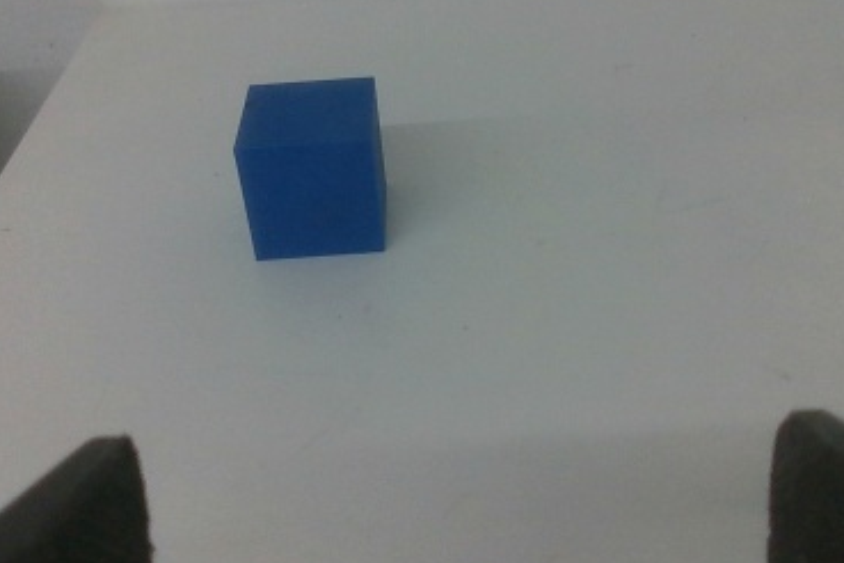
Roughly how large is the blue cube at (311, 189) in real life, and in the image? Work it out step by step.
Real size ≈ 6.8 cm
Endpoints: (303, 83), (316, 254)
Size in the image = sqrt((316 - 303)^2 + (254 - 83)^2) = 171 px
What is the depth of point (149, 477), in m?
0.31
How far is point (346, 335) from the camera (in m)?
0.36
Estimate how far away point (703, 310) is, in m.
0.35
